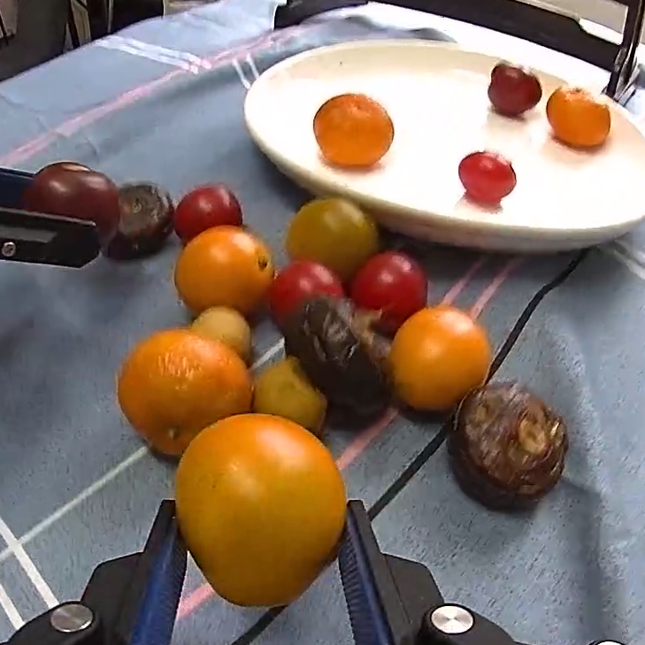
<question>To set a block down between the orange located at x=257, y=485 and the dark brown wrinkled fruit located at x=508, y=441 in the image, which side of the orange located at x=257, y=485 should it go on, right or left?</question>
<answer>right</answer>
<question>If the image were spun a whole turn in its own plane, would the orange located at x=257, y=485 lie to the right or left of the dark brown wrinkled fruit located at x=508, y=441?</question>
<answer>left</answer>
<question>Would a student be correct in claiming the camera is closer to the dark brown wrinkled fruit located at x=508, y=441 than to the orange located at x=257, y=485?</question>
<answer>no</answer>
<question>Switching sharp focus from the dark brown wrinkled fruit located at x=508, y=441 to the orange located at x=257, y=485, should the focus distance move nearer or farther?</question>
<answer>nearer</answer>
